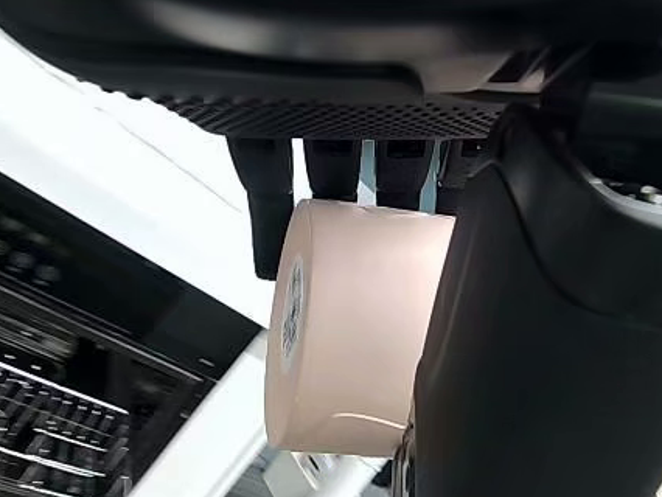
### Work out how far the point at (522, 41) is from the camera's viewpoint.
2.0 inches

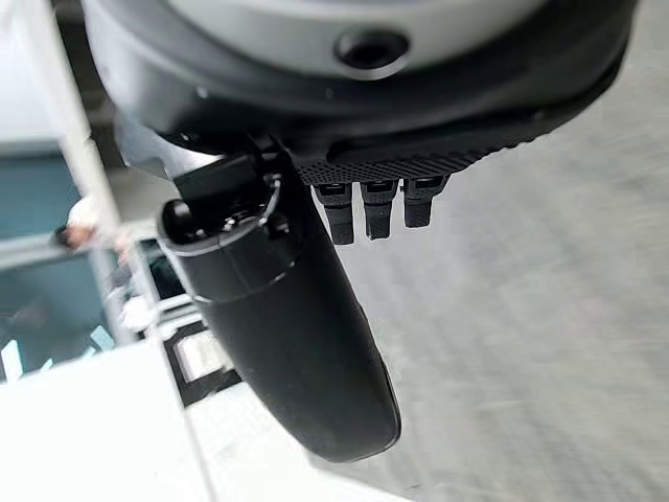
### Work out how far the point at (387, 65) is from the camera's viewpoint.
1.9 inches

